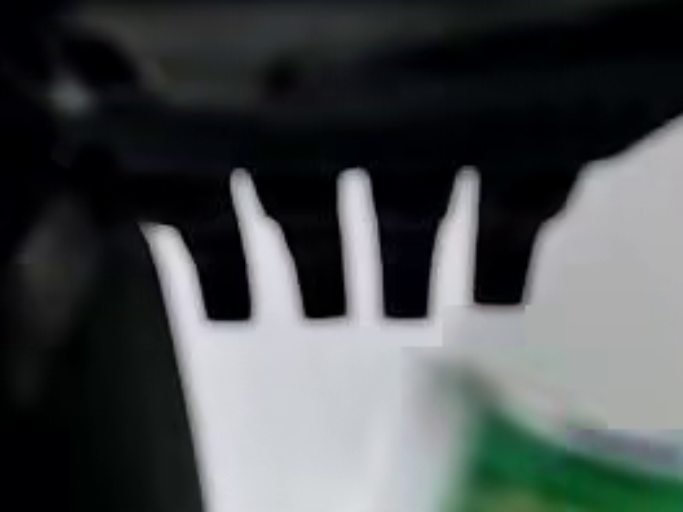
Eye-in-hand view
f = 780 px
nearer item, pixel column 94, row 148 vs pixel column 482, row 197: pixel column 94, row 148
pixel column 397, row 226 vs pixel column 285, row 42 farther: pixel column 397, row 226
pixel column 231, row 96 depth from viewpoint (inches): 2.5
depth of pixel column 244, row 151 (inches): 2.9
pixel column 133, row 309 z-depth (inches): 2.8
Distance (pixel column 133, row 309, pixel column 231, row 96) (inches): 0.9
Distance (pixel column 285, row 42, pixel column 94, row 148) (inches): 0.7
